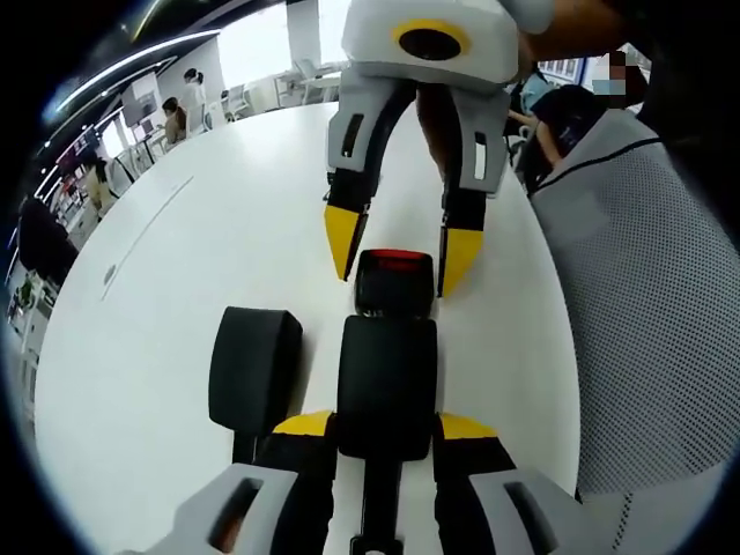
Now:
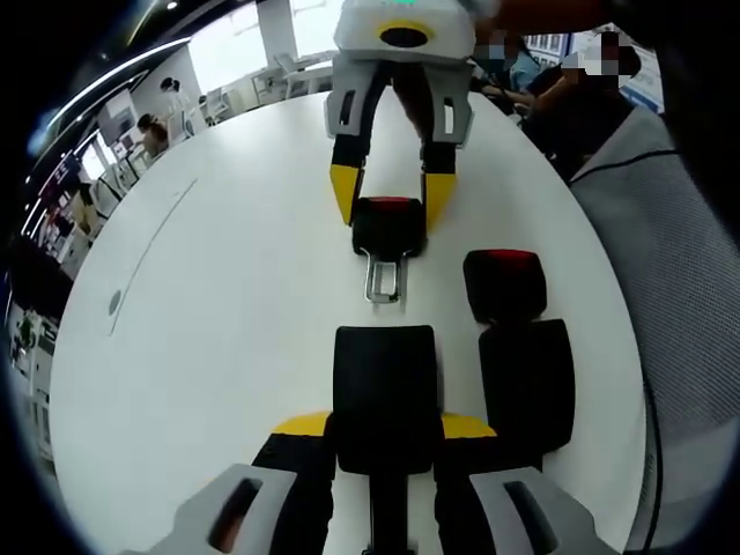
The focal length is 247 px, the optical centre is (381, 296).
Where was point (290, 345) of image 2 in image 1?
[216, 314]
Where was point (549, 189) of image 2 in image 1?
[507, 200]
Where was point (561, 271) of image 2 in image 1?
[489, 278]
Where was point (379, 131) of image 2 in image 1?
hidden
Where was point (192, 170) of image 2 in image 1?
[192, 165]
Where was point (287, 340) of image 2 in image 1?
[215, 310]
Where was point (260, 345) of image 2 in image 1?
[197, 312]
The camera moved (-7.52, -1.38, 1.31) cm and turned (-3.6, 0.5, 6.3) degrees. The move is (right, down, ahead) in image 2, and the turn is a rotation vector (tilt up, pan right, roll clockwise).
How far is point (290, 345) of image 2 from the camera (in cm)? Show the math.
Same point in image 1: (216, 314)
Lens distortion: too large to triangulate
Estimated depth ≈ 15.8 cm
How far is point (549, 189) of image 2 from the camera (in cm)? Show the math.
Same point in image 1: (507, 200)
Lens distortion: too large to triangulate
Estimated depth ≈ 23.6 cm
